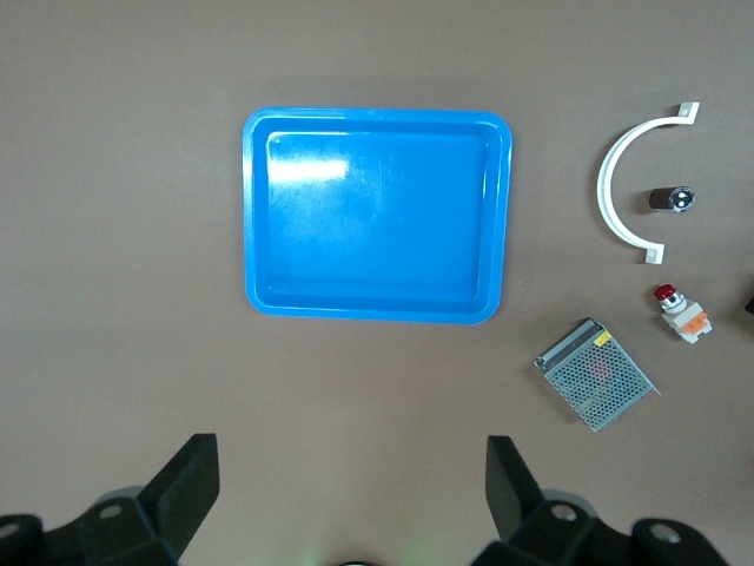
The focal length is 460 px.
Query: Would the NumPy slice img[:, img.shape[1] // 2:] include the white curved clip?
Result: yes
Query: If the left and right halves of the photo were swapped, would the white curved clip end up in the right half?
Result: no
